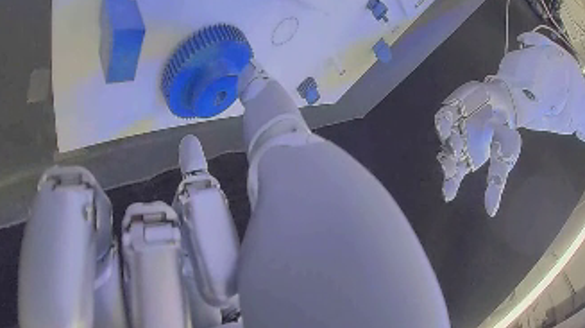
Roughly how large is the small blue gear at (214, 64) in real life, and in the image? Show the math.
Actual size ≈ 5.3 cm
Edges: (170, 109), (243, 36)
Apparent size = √((243 − 170)² + (109 − 36)²) = 103 px
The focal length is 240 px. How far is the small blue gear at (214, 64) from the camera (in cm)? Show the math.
Depth = focal length × actual size / apparent size = 240 × 5.3 / 103 = 12.3 cm
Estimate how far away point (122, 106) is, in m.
0.125
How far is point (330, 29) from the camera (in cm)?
19.0
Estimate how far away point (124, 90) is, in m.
0.117
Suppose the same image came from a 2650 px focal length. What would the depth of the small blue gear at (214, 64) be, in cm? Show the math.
Depth = focal length × actual size / apparent size = 2650 × 5.3 / 103 = 136.4 cm
